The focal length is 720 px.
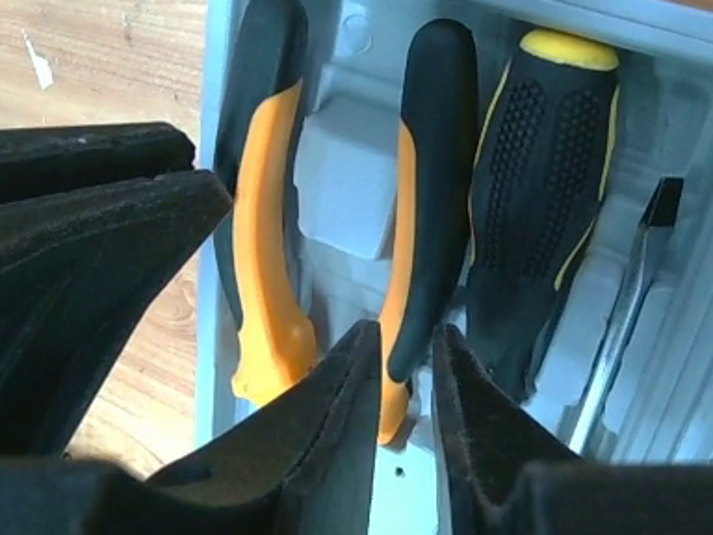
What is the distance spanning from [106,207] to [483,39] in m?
0.076

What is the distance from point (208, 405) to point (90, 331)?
0.073m

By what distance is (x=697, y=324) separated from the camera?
127 mm

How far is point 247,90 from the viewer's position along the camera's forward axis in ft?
0.493

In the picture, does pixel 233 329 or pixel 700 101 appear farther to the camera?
pixel 233 329

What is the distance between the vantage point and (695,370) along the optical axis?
133 mm

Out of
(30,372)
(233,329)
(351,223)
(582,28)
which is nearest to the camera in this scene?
(582,28)

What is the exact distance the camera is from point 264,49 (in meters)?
0.145

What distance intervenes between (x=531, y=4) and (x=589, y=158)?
0.029 m

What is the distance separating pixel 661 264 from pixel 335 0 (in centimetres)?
9.1

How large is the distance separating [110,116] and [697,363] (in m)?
0.177

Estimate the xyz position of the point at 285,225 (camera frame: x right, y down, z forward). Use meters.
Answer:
(-0.016, -0.010, 0.172)

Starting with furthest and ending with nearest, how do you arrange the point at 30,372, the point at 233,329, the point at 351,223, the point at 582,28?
the point at 233,329 > the point at 351,223 > the point at 30,372 > the point at 582,28

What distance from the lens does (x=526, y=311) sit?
5.67 inches

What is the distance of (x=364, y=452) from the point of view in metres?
0.116

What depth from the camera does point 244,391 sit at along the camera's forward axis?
191mm

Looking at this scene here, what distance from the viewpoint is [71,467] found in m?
0.036

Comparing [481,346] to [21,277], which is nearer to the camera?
[21,277]

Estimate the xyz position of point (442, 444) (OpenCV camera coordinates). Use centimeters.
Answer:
(1.1, 2.1, 8.7)

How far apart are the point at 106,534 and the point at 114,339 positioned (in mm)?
121

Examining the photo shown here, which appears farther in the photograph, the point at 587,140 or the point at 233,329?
the point at 233,329

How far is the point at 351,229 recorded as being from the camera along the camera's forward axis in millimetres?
165

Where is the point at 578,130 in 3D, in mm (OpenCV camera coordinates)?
(39, -24, 122)
